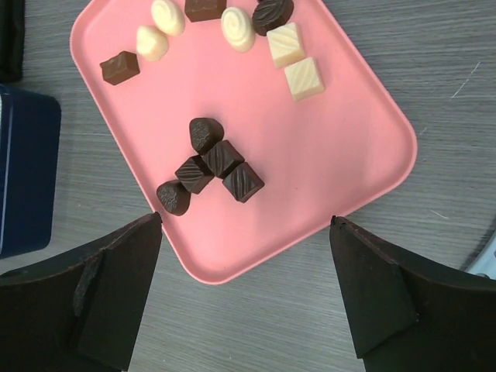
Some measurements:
Input: Report the distance the pink tray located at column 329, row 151 lies ahead of the fingertips along the gripper's heading.
Output: 3.6 inches
Input: Give the lateral move that would center the gripper on the blue box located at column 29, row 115.
Output: left: 8.8 inches
Input: Measure the sideways offset of the pink tray from the jaws.
Output: right: 2.6 inches
